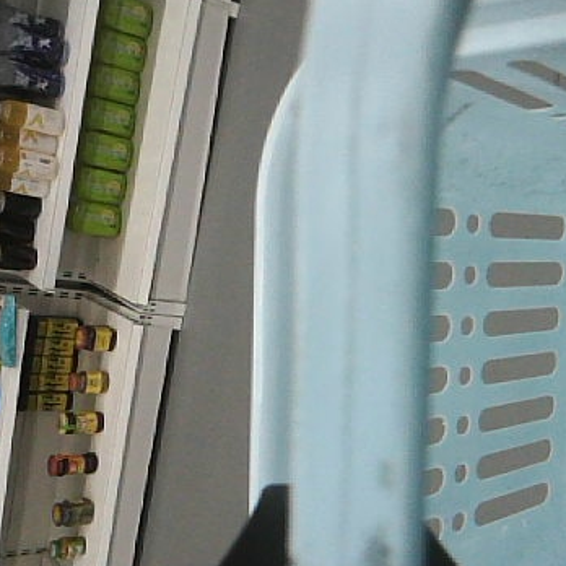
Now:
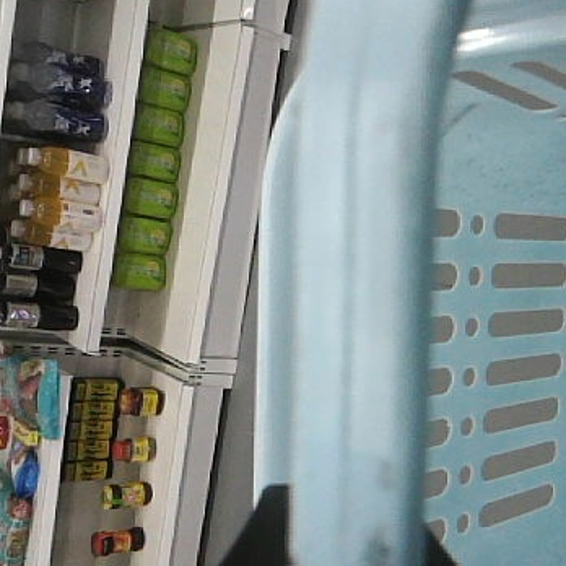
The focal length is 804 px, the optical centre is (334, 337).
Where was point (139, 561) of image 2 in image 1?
[92, 483]
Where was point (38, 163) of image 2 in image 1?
out of view
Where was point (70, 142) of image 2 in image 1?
[30, 96]
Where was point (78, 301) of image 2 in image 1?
[37, 243]
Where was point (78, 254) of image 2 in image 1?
[38, 200]
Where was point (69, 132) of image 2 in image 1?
[28, 87]
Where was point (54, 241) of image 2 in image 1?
[14, 187]
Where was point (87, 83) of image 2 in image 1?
[45, 43]
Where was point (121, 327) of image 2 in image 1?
[82, 272]
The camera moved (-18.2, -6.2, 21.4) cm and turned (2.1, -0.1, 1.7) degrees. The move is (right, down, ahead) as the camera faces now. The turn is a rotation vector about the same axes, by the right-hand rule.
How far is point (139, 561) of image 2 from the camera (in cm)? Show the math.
In image 1: (92, 483)
Lens distortion: small
Corrected for the turn = (92, 483) rotated by (-2.1, 0.1, -1.7) degrees = (97, 521)
Shift in x = 97 − 139 = -42 px
Pixels from centre = 97 − 334 = -237 px
Depth = (focal length × move right − pixels from centre × move ahead) / shift = (804 × (-18.2) − (-237) × 21.4) / (-42) = (-14632.8 − (-5071.8)) / (-42) = -9561 / (-42) = 227.6 cm
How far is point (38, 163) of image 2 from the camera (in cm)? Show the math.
In image 1: out of view, so can't triangulate
Depth by eye ≈ 186.6 cm
